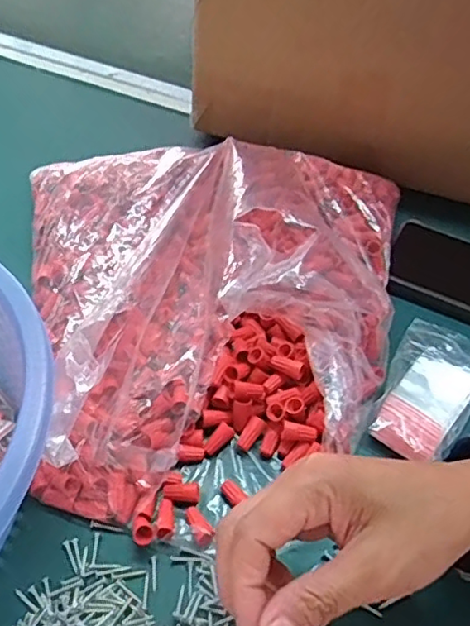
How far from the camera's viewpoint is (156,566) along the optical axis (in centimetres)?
33.7

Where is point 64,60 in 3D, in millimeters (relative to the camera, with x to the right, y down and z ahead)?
(-200, -293, 696)

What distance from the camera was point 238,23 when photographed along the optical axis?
0.505 meters

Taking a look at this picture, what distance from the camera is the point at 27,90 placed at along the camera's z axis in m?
0.666

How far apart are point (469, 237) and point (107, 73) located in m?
0.436

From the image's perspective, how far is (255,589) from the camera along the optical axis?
0.241 meters

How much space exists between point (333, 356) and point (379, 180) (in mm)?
201

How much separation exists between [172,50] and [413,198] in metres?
0.349

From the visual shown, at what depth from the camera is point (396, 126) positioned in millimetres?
523

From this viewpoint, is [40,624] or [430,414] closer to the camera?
[40,624]

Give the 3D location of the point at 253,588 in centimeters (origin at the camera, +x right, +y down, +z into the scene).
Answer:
(0.7, 11.3, 24.1)

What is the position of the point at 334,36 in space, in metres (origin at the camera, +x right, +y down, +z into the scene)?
(0.077, -0.216, 0.481)

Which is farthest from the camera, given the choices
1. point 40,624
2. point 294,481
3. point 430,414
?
point 430,414

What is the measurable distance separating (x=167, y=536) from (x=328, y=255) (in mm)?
236

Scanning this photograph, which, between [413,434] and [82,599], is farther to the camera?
[413,434]

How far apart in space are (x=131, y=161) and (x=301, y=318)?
208mm

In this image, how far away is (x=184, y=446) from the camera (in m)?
0.381

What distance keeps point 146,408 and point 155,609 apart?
114 millimetres

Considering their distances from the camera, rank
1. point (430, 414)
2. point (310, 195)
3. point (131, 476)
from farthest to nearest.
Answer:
point (310, 195) → point (430, 414) → point (131, 476)

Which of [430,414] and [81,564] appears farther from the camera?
[430,414]

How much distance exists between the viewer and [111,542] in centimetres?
34.5

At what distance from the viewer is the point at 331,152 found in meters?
0.565

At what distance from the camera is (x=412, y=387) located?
417mm
